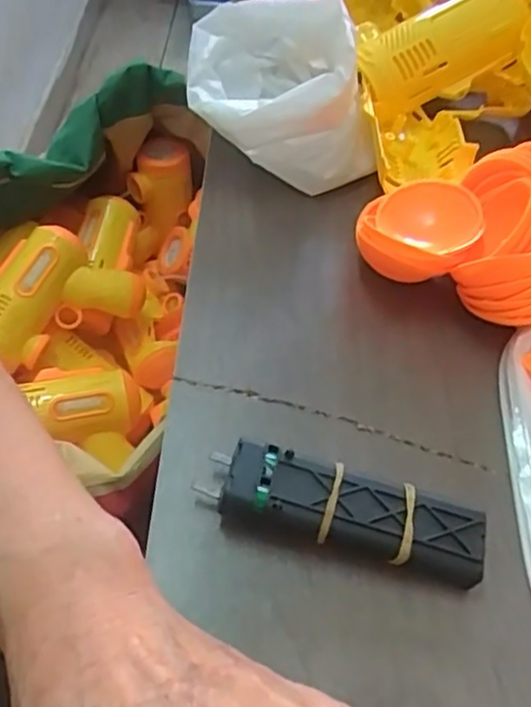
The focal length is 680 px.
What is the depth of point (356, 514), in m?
0.28
